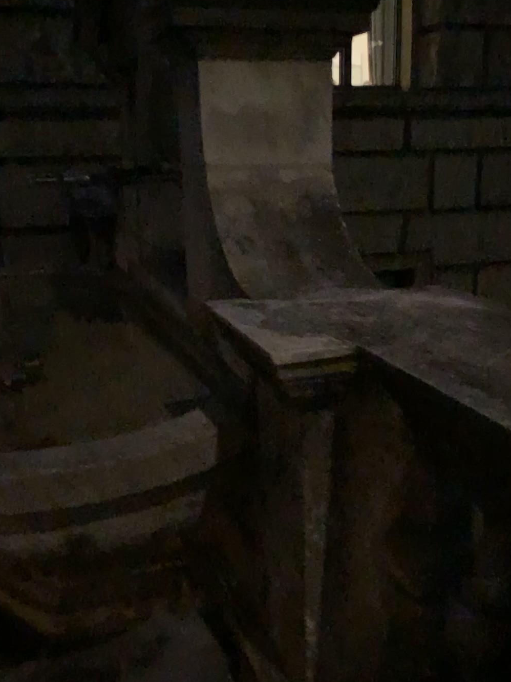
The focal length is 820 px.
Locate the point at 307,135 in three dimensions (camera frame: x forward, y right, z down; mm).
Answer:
(2442, 155, -608)

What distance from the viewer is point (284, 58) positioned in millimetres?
2378

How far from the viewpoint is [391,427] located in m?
1.72

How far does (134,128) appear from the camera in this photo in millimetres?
3556

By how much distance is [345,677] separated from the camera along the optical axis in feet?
6.13

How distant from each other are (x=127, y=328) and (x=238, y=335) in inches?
92.0

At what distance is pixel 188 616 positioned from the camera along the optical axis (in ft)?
8.29

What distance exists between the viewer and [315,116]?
2.44 meters

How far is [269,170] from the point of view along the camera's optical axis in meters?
2.41

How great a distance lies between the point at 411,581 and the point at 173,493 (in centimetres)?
57

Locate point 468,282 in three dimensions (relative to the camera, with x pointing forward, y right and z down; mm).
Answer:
(2123, 556, -154)

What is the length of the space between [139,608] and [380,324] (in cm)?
136

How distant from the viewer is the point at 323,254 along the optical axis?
2.31 metres

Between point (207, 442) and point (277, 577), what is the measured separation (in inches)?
14.0

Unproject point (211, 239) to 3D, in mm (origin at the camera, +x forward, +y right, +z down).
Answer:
(2485, -132, -305)

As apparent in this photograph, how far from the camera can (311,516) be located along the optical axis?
177cm
